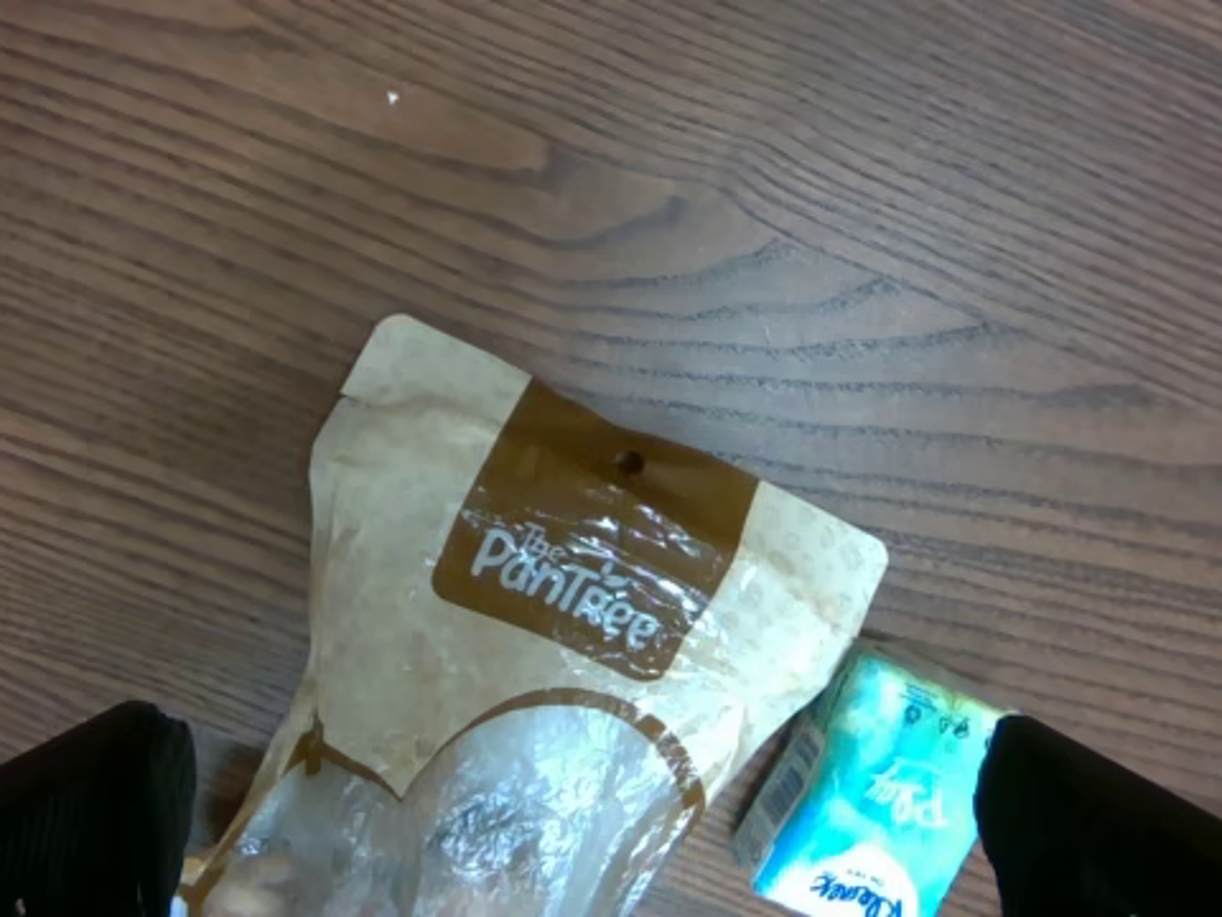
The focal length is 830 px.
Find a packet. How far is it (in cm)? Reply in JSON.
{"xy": [856, 836], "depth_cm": 22.3}
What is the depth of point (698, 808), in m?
0.230
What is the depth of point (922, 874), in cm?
22.6
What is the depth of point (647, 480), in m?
0.220
